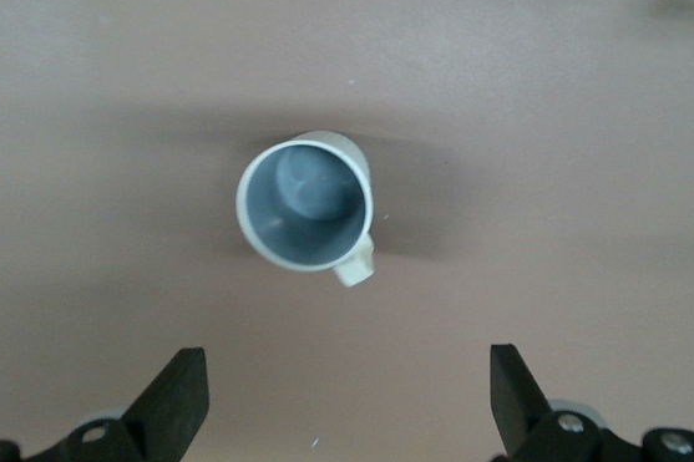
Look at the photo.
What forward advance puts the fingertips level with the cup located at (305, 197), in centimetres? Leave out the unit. 22.3
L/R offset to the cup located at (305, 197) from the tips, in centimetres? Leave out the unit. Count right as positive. -4.7
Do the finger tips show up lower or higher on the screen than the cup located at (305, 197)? lower
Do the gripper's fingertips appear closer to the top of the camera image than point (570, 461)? yes
